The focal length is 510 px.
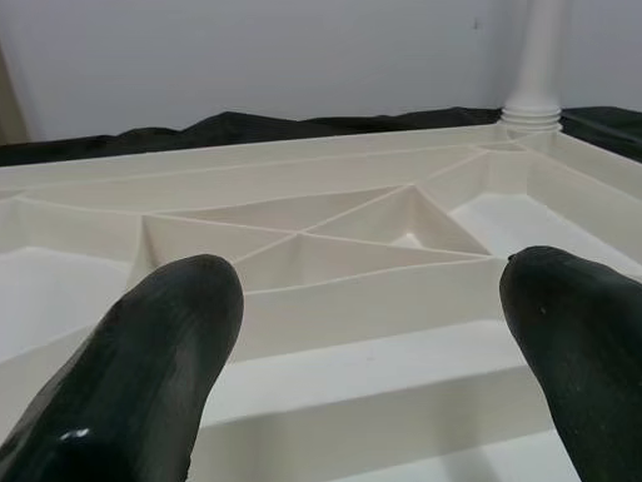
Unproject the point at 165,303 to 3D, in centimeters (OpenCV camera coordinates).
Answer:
(-2.3, 0.9, 7.5)

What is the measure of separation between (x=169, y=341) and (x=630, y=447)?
6.4 cm

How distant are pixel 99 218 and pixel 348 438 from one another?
0.193 metres

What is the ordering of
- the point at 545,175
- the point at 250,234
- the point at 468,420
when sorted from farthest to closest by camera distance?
the point at 545,175
the point at 250,234
the point at 468,420

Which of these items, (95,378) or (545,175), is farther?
(545,175)

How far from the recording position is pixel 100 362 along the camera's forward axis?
0.205ft

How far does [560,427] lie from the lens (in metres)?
0.085

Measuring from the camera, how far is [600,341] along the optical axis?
0.070 m

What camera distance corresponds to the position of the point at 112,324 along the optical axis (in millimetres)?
70

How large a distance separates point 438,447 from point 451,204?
0.205 m

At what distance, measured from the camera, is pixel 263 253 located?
240 mm

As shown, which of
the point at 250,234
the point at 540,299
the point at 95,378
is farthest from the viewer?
the point at 250,234

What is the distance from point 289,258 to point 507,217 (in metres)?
0.162

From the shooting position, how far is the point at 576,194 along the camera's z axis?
0.318 m

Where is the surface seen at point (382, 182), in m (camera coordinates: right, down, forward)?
(0.042, -0.040, 0.348)

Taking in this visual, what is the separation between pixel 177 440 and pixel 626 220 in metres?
0.286

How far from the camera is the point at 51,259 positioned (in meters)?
0.279

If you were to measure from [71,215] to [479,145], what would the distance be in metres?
0.289

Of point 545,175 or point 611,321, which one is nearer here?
point 611,321

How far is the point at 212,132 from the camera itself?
18.82 inches

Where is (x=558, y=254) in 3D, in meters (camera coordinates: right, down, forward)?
(0.044, 0.003, 0.092)

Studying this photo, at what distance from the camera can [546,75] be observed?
0.439 m

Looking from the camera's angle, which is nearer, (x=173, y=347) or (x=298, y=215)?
(x=173, y=347)
